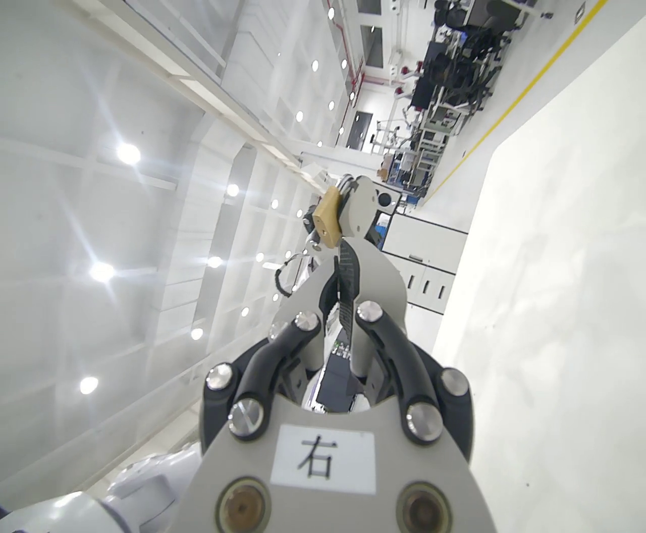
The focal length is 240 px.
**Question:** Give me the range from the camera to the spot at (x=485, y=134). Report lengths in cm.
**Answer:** about 296.2 cm

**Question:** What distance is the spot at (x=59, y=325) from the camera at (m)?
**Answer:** about 2.419 m

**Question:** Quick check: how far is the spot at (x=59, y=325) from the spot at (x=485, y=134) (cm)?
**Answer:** about 550.7 cm

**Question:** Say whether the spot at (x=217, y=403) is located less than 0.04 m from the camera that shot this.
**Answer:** nope

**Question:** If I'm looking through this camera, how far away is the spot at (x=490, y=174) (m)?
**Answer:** about 0.489 m

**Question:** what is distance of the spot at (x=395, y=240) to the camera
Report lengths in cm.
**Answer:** about 203.4 cm

